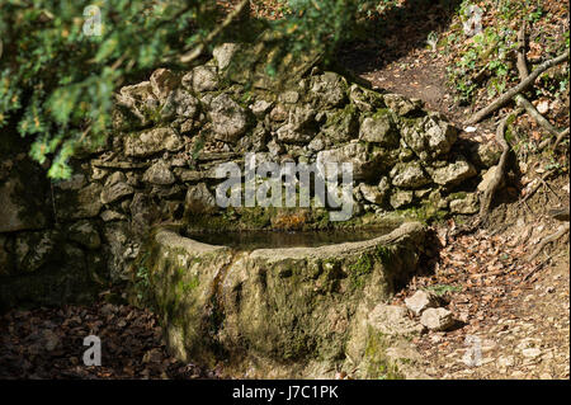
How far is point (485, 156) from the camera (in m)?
5.949
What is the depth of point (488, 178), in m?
5.879
